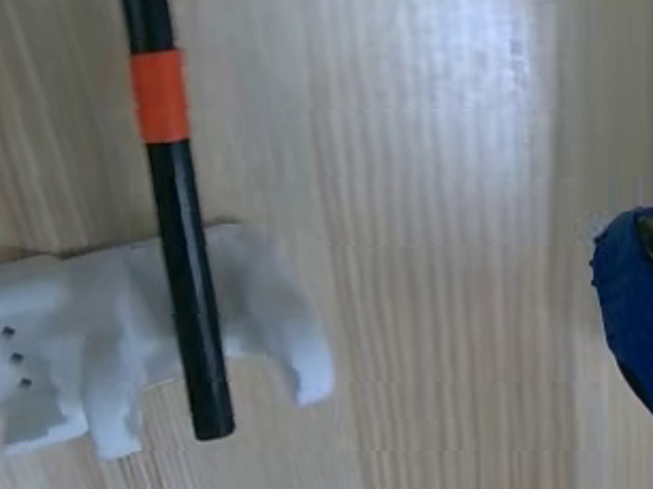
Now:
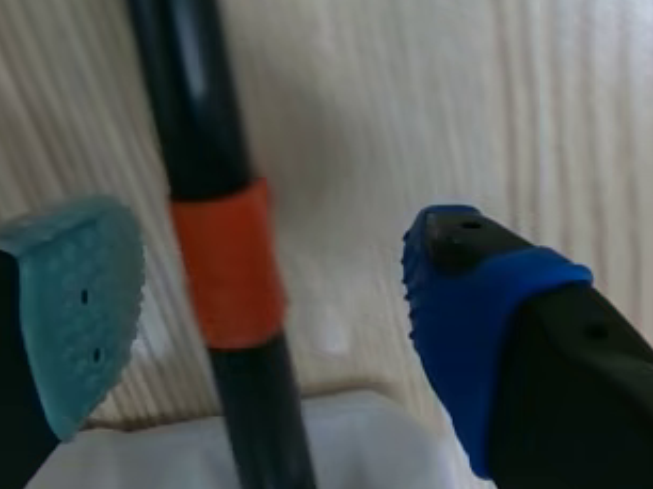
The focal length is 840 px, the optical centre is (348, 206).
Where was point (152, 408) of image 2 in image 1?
[83, 241]
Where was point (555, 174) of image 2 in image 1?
[337, 76]
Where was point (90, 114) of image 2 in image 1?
[64, 28]
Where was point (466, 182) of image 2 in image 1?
[287, 80]
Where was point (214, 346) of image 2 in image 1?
[154, 143]
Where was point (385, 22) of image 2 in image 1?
out of view
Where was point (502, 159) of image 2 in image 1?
[307, 65]
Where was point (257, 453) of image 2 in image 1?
[174, 223]
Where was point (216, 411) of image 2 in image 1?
[128, 241]
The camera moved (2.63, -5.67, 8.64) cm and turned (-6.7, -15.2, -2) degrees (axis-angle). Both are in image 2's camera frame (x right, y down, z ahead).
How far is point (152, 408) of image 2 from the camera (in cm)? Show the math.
Same point in image 1: (83, 241)
Lens distortion: small
Without the rotation = (83, 241) rotated by (6.7, 15.2, 2) degrees = (315, 138)
Parallax in y = 138 - 408 = -270 px
Pixels from centre = 138 - 206 = -68 px
Depth = (focal length · move down - pixels from centre · move ahead) / parallax = (840 · (-5.67) - (-68) · 8.64) / (-270) = (-4762.8 - (-587.52)) / (-270) = -4175.28 / (-270) = 15.5 cm
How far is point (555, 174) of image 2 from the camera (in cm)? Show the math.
Same point in image 1: (337, 76)
Lens distortion: small
Without the rotation = (337, 76) rotated by (6.7, 15.2, 2) degrees = (574, -30)
Parallax in y = -30 - 174 = -204 px
Pixels from centre = -30 - 206 = -236 px
Depth = (focal length · move down - pixels from centre · move ahead) / parallax = (840 · (-5.67) - (-236) · 8.64) / (-204) = (-4762.8 - (-2039.04)) / (-204) = -2723.76 / (-204) = 13.4 cm
